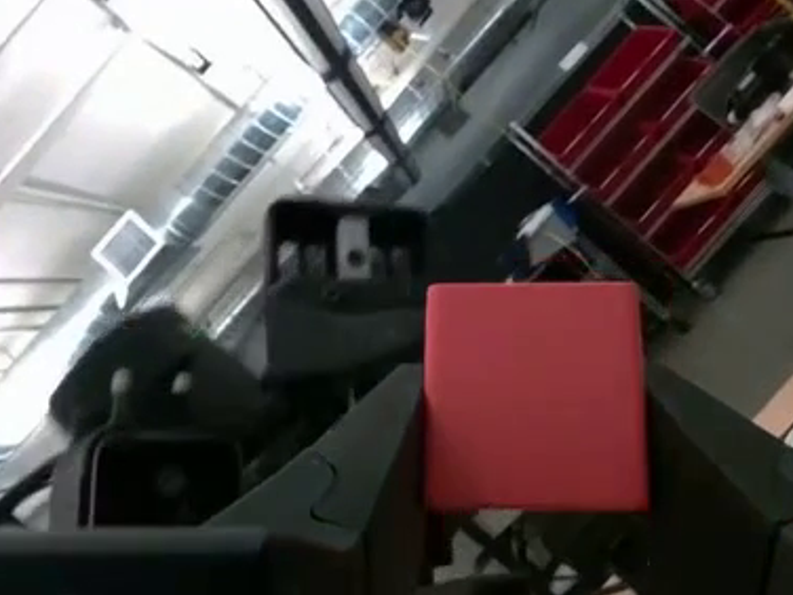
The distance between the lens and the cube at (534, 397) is 9.0 cm.
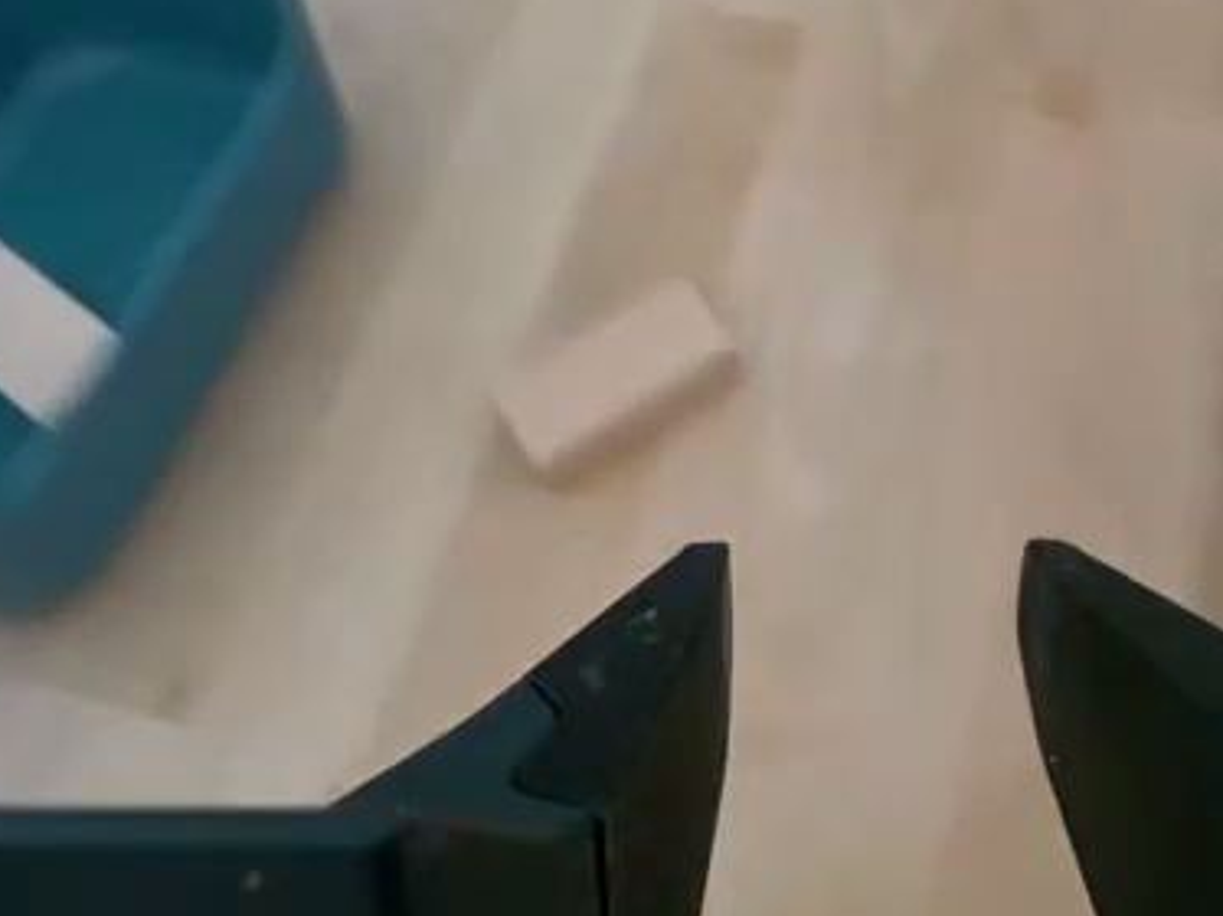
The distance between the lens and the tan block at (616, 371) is 27.5 cm.
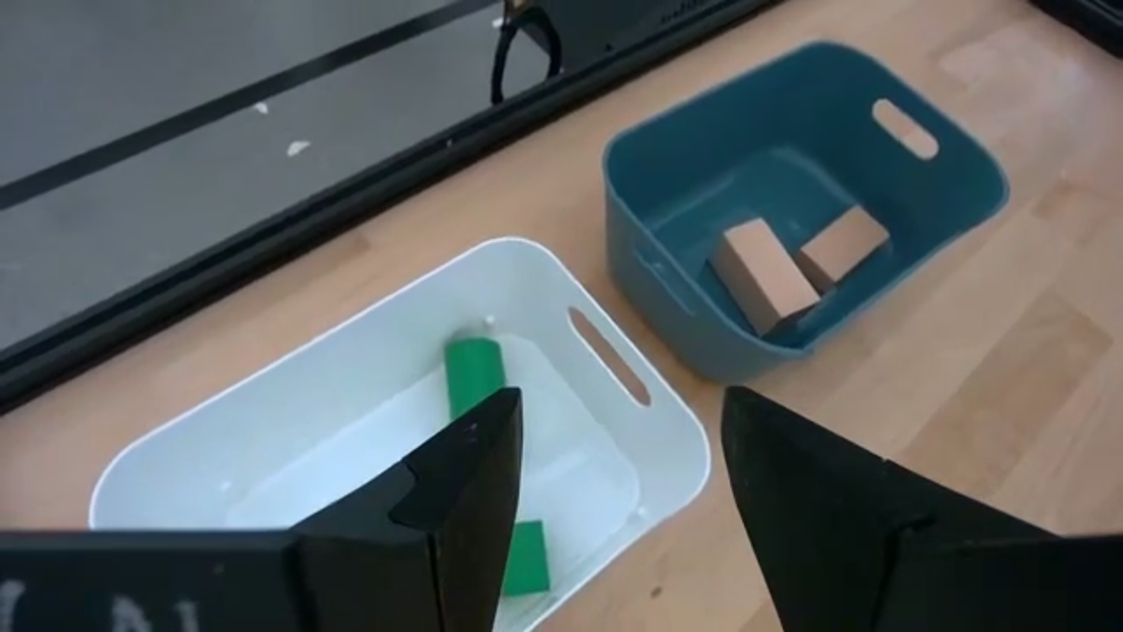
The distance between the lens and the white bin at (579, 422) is 30.5 cm.
